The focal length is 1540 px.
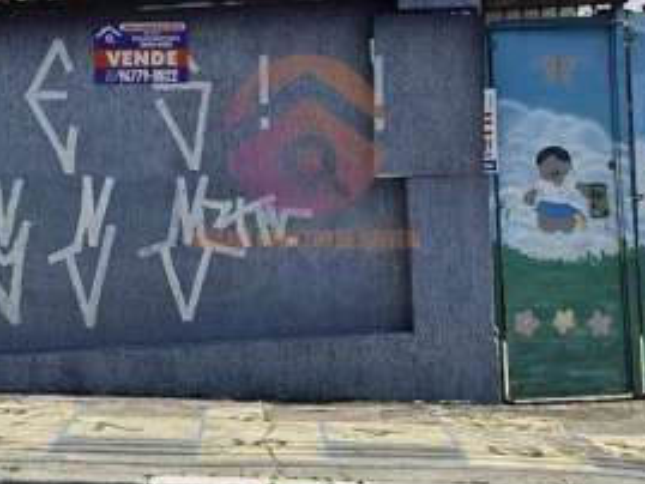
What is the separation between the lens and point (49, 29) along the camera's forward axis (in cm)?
986

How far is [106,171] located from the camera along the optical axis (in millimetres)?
9898

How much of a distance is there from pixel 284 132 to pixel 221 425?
198 centimetres

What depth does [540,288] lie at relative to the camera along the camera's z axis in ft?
32.5

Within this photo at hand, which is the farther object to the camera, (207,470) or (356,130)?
(356,130)

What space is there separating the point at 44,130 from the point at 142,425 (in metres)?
2.14

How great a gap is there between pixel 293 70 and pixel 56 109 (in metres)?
1.55

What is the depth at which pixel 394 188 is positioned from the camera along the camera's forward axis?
990 cm

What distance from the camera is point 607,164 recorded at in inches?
390

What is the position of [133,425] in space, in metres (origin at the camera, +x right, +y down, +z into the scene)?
(-1.09, 1.06, 8.95)

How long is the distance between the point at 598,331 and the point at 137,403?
297 cm

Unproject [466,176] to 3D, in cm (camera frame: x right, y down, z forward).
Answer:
(91, -42, 979)

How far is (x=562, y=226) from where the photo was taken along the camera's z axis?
9903mm

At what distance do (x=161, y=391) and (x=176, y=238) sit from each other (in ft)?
3.22

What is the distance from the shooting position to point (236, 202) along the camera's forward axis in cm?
990

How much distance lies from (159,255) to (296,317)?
966mm

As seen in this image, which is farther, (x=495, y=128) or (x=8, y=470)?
(x=495, y=128)

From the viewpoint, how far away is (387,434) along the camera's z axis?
8.87 m

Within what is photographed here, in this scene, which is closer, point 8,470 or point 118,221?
point 8,470

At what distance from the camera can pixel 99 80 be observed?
9.87m

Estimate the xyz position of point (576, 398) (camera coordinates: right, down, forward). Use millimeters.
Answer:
(1630, 1005, 9963)
